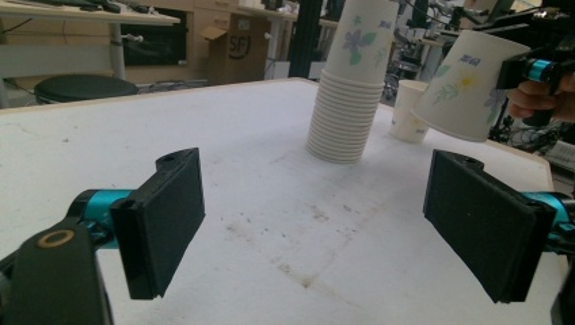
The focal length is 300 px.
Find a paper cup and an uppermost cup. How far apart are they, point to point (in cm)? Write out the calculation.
Paper cup: at (457, 106), depth ≈ 24.8 cm
Uppermost cup: at (358, 57), depth ≈ 29.7 cm
Offset across the image ≈ 9.3 cm
Depth offset = 29.7 - 24.8 = 4.9 cm
Straight-line distance = √(offset across the image² + depth offset²) = √(9.3² + 4.9²) = 10.5 cm
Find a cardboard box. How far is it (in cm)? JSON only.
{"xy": [238, 44], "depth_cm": 255.1}
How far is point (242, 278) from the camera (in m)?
0.183
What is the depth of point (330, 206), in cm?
26.7
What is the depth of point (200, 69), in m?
2.908
